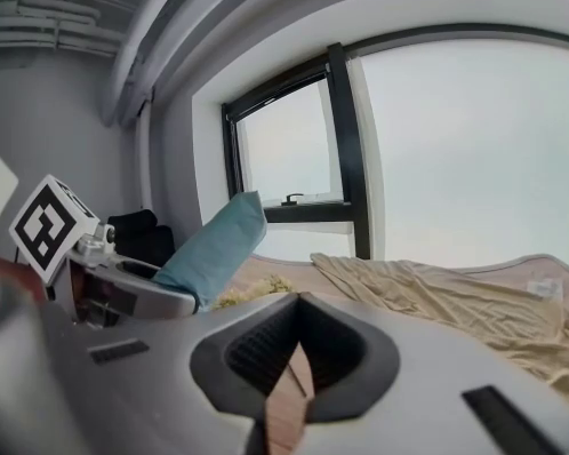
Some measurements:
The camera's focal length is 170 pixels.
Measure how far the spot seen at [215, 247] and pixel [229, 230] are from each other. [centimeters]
2.2 cm
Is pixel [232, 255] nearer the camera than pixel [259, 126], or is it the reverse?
pixel [232, 255]
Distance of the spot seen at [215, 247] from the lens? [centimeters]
17.1 cm
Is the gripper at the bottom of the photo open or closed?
The gripper's state isn't plain to see, because its jaws can't be made out clearly.
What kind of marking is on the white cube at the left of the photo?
It has a black and white square pattern, like a printed fiducial marker.
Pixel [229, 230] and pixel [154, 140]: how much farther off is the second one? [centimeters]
117.2 cm
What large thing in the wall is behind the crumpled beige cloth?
A window
